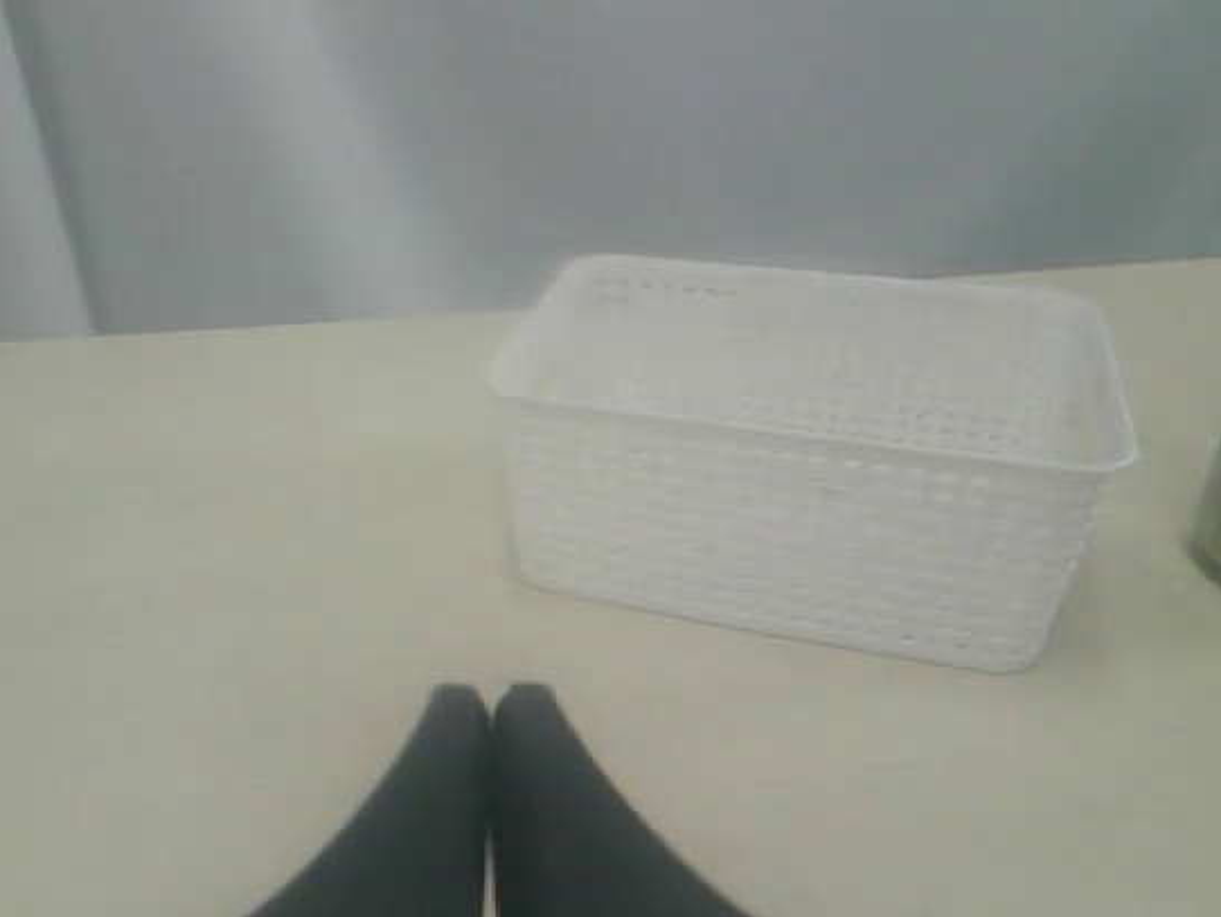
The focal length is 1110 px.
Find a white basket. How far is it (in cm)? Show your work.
Position in the image: (818, 451)
Opposite edges: (504, 440), (1102, 487)
Size in pixels = √((1102 - 504)² + (487 - 440)²) = 600 px
Real size ≈ 19.0 cm
Distance = focal length × real size / size in pixels = 1110 × 19.0 / 600 = 35.1 cm
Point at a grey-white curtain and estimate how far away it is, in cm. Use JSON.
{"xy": [460, 136], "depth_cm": 68.0}
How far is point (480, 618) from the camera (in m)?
0.423
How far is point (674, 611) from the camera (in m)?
0.423
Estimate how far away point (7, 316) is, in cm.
71.3
